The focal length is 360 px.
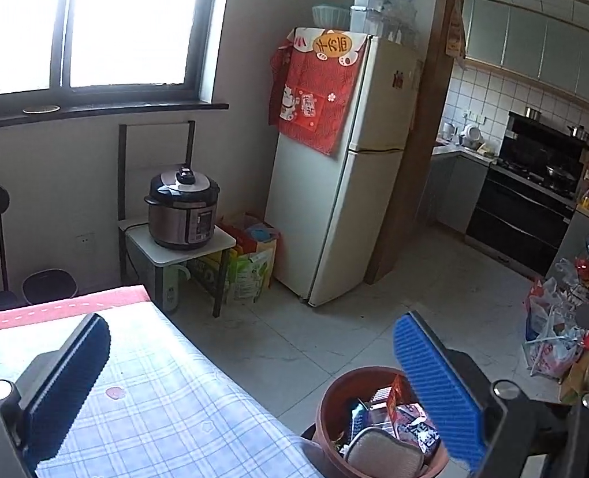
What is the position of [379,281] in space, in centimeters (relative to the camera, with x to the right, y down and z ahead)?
(56.2, 28.2, 228.7)

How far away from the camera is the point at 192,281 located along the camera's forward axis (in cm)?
187.5

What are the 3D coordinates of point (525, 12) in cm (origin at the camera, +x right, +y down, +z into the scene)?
(224.5, -201.9, 227.0)

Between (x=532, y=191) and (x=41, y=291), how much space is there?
349.2 cm

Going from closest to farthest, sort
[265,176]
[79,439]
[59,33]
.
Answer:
[79,439] < [59,33] < [265,176]

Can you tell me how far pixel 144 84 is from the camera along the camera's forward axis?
1413mm

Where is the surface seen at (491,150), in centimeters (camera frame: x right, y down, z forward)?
(204.5, -85.9, 316.6)

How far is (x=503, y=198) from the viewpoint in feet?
9.183

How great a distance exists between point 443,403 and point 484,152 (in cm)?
358.1

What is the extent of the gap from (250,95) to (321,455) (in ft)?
5.407

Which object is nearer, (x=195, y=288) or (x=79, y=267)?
(x=79, y=267)

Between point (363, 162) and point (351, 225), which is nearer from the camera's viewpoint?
point (363, 162)

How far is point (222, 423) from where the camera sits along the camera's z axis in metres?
0.435

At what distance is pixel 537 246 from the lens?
2.663m

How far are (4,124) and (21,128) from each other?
79 millimetres

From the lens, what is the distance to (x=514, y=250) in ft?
9.278

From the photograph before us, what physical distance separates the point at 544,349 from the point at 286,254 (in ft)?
5.530

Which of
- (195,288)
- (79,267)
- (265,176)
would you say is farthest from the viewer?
(265,176)

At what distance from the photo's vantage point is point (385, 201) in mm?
1927

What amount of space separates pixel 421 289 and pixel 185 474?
2.191 metres

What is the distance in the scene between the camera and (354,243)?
73.47 inches

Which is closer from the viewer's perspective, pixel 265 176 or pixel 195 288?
pixel 195 288

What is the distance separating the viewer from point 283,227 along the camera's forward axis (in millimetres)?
1912
